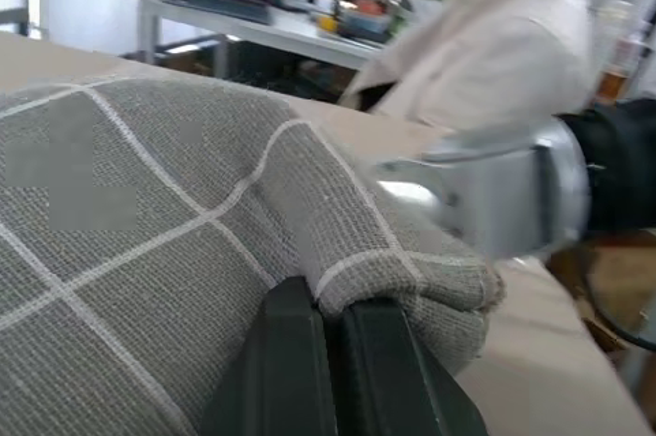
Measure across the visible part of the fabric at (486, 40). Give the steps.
Physical size ≈ 33.7 cm
Endpoints: (369, 64), (588, 21)
Size in pixels = √((588 - 369)² + (64 - 21)²) = 223 px
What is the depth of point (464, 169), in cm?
20.6
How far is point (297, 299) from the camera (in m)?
0.085
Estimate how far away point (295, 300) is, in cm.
8.4
